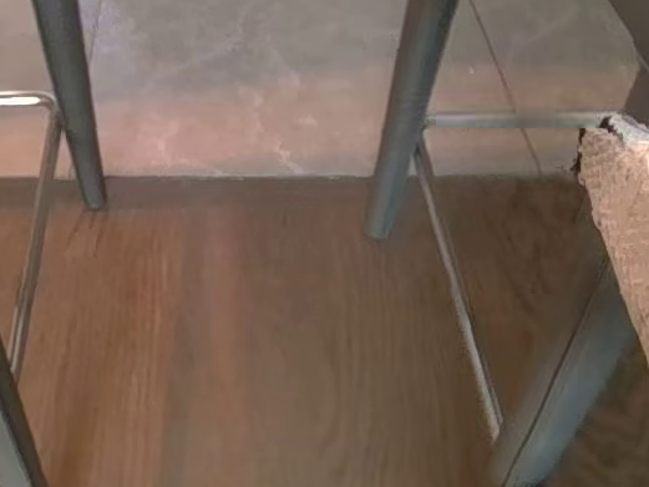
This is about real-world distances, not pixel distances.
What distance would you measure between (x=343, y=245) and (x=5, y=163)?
440 millimetres

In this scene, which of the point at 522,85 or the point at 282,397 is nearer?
the point at 282,397

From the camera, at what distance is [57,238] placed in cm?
93.3

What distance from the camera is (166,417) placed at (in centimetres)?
80.5

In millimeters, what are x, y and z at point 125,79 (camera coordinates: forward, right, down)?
(1126, -286, -236)

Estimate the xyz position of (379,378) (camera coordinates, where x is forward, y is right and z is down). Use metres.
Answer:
(0.864, 0.053, 0.137)

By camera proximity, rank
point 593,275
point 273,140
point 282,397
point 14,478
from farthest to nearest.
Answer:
point 273,140
point 282,397
point 14,478
point 593,275

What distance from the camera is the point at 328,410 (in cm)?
83.2

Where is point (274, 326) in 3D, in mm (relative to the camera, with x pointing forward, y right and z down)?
(889, -56, 90)

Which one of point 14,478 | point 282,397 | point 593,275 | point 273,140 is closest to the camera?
point 593,275

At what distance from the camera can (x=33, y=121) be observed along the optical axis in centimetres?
104.4

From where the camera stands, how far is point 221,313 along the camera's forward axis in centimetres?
89.0

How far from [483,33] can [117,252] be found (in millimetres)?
677

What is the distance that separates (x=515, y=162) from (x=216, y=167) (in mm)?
385

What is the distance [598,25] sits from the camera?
1.30 metres

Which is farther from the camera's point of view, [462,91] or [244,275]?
[462,91]

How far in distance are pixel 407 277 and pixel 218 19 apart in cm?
54.4

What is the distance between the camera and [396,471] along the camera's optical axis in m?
0.80

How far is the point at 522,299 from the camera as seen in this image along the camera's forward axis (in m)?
0.95

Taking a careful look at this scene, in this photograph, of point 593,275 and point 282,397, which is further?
point 282,397

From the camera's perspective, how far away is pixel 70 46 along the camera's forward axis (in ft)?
2.45

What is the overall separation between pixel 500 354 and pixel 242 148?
1.330ft

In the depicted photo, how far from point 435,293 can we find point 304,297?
5.81 inches
